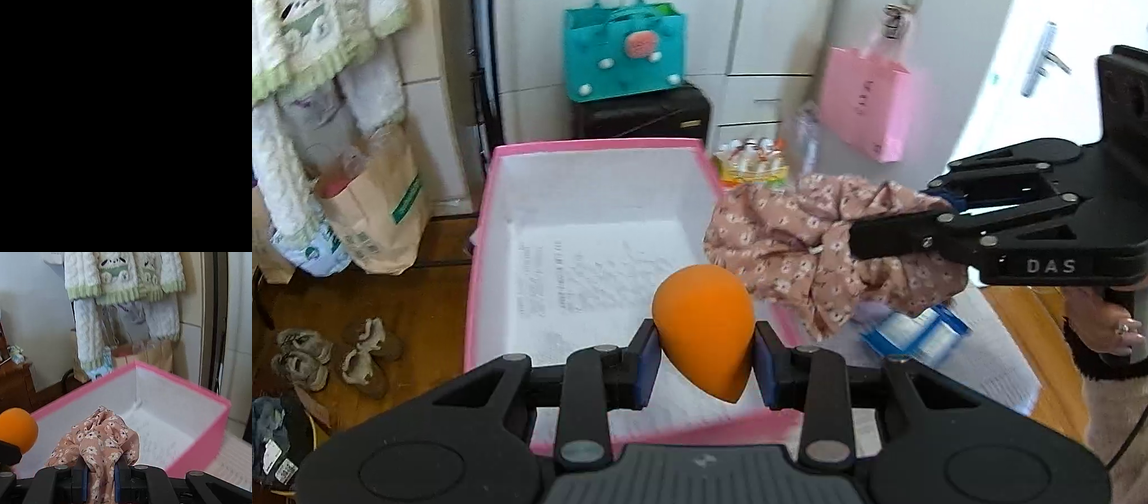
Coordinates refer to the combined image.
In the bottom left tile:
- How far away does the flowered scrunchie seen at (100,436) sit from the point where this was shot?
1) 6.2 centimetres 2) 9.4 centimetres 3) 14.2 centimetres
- 3
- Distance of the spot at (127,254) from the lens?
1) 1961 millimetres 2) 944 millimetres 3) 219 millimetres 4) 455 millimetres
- 2
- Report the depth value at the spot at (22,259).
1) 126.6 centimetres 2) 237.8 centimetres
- 1
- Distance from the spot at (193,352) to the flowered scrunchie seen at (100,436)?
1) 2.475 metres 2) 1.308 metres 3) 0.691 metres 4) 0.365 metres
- 2
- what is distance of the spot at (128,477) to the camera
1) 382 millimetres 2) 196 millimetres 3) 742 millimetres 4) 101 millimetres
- 4
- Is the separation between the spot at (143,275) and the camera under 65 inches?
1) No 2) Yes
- 2
